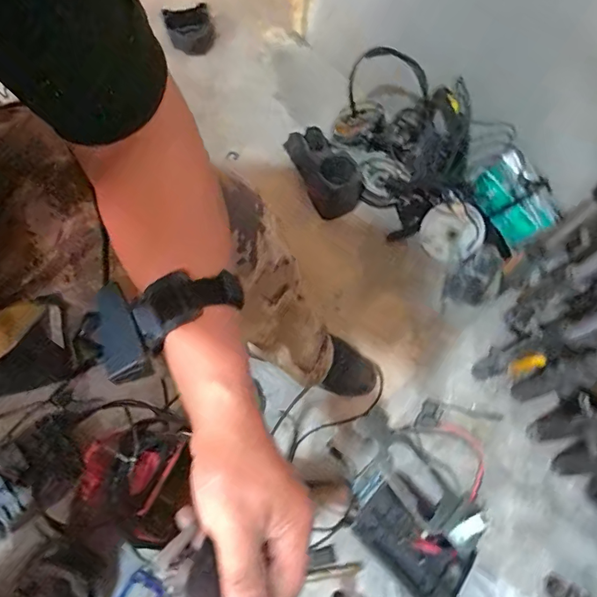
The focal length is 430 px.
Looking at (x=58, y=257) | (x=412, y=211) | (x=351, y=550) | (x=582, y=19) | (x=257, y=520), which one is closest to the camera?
(x=257, y=520)

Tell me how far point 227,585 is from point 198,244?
0.235 m

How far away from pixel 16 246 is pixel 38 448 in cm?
42.9

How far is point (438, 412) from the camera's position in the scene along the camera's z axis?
78.2 cm

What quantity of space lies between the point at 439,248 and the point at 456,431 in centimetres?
37.3

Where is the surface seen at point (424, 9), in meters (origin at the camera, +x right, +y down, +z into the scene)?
(0.221, -0.505, 0.759)

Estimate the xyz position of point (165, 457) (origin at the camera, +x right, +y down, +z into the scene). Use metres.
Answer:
(-0.190, 0.229, 0.609)

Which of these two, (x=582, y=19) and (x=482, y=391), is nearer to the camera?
(x=582, y=19)

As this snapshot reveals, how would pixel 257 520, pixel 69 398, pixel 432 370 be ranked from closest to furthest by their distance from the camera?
pixel 257 520, pixel 69 398, pixel 432 370

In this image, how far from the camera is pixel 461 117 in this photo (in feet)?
2.695

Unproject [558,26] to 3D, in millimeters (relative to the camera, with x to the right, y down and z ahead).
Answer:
(339, -355, 566)

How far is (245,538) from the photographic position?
236 millimetres

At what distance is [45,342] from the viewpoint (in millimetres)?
706

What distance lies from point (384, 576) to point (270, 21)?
1.350 m

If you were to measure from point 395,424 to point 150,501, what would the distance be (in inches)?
16.67

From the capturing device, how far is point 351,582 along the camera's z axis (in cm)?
66.0

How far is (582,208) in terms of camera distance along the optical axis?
67.7cm

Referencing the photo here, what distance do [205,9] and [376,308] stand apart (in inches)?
35.35

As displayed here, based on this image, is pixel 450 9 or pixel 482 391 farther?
pixel 482 391

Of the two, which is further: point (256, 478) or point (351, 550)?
point (351, 550)

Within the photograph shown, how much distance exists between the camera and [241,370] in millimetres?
284

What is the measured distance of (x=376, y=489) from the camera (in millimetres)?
706

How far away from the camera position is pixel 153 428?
0.642 m
